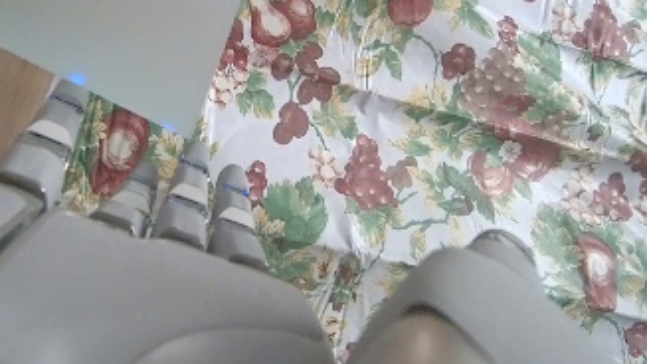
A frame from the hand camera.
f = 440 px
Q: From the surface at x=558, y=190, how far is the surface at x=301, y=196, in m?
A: 0.375 meters.
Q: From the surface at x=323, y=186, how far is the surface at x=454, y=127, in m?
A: 0.204 meters.
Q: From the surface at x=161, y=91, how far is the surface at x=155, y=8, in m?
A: 0.024 meters.
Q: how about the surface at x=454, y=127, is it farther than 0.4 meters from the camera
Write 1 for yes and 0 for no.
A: 1
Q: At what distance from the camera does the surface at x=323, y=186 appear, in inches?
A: 21.2 inches.
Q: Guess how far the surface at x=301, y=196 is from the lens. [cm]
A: 51.8 centimeters.
